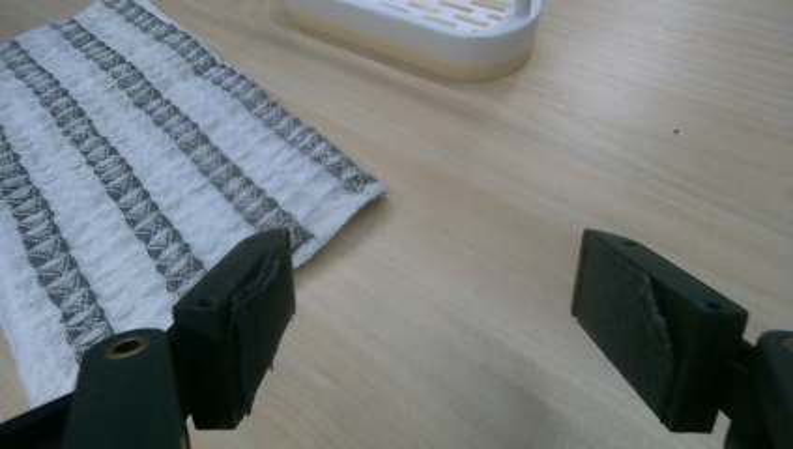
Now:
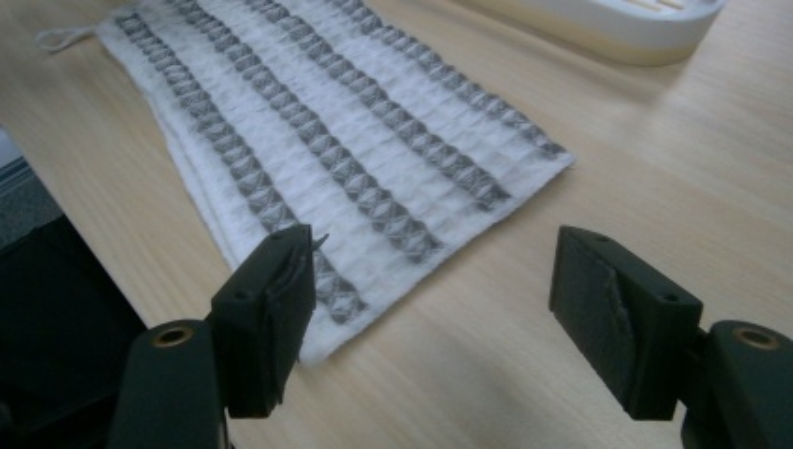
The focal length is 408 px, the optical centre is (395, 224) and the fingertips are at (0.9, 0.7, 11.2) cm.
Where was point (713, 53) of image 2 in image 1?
[544, 62]
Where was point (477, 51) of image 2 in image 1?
[316, 82]
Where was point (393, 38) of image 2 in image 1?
[223, 77]
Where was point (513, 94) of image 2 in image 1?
[343, 124]
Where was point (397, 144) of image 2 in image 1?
[209, 192]
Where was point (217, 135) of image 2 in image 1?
[22, 200]
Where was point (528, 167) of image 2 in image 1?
[332, 203]
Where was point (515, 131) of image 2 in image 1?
[320, 167]
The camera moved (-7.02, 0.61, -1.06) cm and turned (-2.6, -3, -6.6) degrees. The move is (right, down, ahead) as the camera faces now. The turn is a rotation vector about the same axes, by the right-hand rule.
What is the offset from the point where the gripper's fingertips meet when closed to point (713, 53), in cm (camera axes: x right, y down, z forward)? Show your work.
In image 1: (544, 62)
Lens distortion: small
With the camera's turn undone = (544, 62) rotated by (2.6, 3, 6.6) degrees = (591, 57)
Disparity in x = 591 - 713 = -122 px
Pixels from centre = 591 - 395 = 196 px
Depth = (focal length * move right - pixels from centre * move ahead) / disparity = (408 * (-7.02) - 196 * (-1.06)) / (-122) = (-2864.16 - (-207.76)) / (-122) = -2656.4 / (-122) = 21.8 cm
Right of the camera ≈ 17.2 cm
Down from the camera ≈ -9.2 cm
Offset = (right, down, depth) - fingertips = (17.2, -9.2, 21.8) - (0.9, 0.7, 11.2) = (16.3, -9.9, 10.6) cm
If I closed now, would that point be between the fingertips? no
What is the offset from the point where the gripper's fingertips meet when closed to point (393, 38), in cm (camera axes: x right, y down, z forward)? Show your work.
In image 1: (223, 77)
Lens distortion: small
With the camera's turn undone = (223, 77) rotated by (2.6, 3, 6.6) degrees = (264, 41)
Disparity in x = 264 - 393 = -129 px
Pixels from centre = 264 - 395 = -131 px
Depth = (focal length * move right - pixels from centre * move ahead) / disparity = (408 * (-7.02) - (-131) * (-1.06)) / (-129) = (-2864.16 - 138.86) / (-129) = -3003.02 / (-129) = 23.3 cm
Right of the camera = (x - centre x) * depth / focal length = (393 - 395) * 23.3 / 408 = -0.1 cm
Down from the camera = (y - centre y) * depth / focal length = (38 - 224) * 23.3 / 408 = -10.6 cm
Offset = (right, down, depth) - fingertips = (-0.1, -10.6, 23.3) - (0.9, 0.7, 11.2) = (-1.0, -11.3, 12.1) cm
If I closed now, would that point be between the fingertips? no
